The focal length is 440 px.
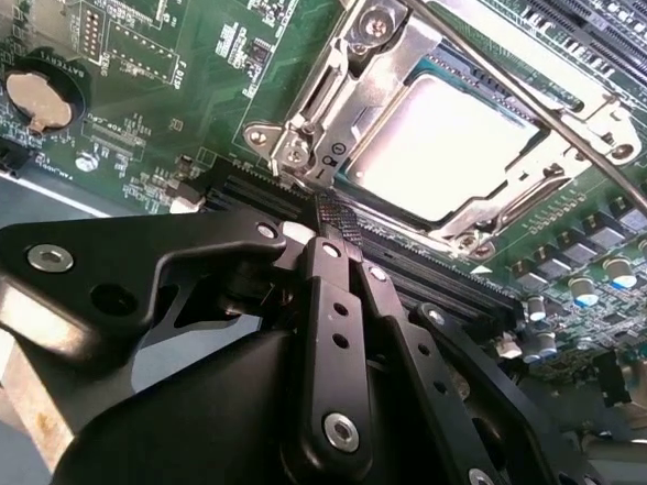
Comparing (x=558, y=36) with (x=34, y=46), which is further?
(x=34, y=46)

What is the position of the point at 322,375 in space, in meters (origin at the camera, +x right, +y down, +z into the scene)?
(0.000, 0.022, 0.072)

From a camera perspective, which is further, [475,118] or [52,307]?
[475,118]

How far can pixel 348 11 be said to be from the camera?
4.14 inches

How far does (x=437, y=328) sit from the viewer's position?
113mm

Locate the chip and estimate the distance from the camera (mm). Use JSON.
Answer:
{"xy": [445, 130], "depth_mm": 123}

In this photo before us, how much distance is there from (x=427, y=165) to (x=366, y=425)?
0.285 ft

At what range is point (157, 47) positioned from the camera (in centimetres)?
12.2

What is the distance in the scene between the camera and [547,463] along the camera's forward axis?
3.26 inches

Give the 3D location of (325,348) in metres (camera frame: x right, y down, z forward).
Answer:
(0.000, 0.019, 0.079)

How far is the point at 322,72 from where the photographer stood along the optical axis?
11.6 centimetres

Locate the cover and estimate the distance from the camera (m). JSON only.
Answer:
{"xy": [340, 68], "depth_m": 0.114}

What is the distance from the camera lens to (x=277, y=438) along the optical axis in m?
0.07

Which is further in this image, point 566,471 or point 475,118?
point 475,118

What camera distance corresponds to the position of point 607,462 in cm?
18.8

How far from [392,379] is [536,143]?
0.08 m

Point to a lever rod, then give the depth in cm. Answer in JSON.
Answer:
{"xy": [533, 101], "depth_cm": 11.5}

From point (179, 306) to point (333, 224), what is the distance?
0.07m

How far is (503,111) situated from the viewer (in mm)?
119

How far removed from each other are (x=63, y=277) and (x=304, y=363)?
41 mm
